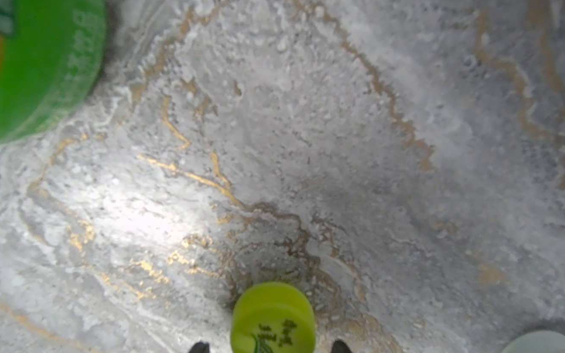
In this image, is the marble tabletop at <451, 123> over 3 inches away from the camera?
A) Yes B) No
A)
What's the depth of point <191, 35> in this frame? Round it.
3 inches
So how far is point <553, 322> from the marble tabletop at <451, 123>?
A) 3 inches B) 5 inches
A)
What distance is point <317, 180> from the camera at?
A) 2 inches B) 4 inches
B)
